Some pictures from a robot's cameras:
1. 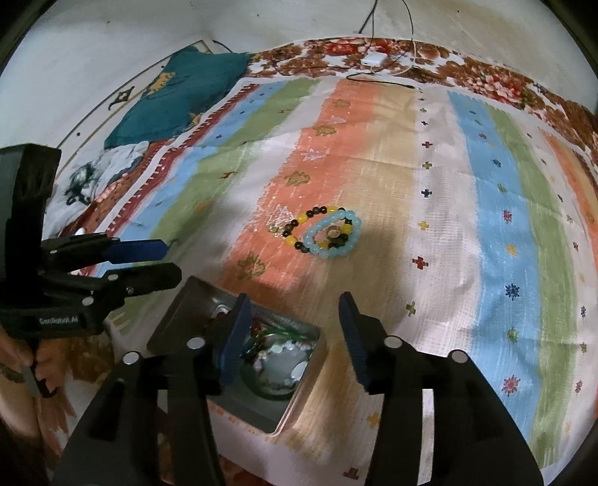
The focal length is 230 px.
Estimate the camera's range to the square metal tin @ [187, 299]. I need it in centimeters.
20.5 cm.

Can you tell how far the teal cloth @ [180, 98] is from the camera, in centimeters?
56.7 cm.

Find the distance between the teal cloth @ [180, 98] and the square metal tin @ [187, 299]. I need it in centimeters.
70.6 cm.

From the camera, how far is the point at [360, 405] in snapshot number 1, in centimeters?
16.2 cm.

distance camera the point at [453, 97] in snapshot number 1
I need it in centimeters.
41.8 cm.

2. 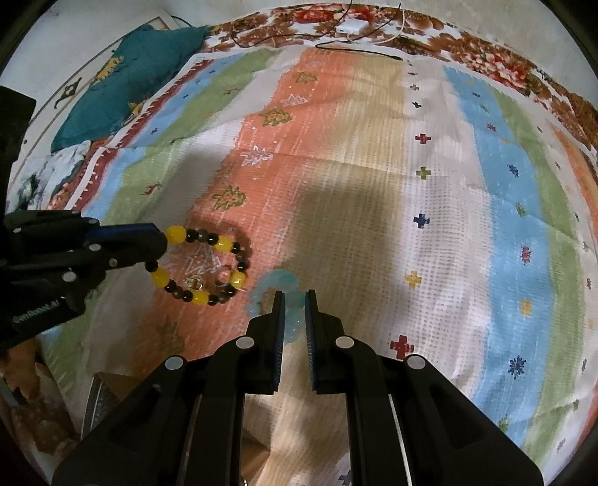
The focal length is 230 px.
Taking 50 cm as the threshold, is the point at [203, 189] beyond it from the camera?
No.

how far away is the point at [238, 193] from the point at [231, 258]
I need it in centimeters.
7.3 cm.

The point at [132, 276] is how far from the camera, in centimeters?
20.8 cm.

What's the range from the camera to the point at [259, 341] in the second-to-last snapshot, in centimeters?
22.2 cm.

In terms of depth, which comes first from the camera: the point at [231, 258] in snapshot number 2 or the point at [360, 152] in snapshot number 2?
The point at [231, 258] in snapshot number 2.

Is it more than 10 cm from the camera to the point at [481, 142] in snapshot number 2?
Yes.

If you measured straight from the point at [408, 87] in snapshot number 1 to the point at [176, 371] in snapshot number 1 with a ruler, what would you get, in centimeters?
71.6 cm.

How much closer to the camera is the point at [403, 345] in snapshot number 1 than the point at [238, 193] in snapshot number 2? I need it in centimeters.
15.8 cm.

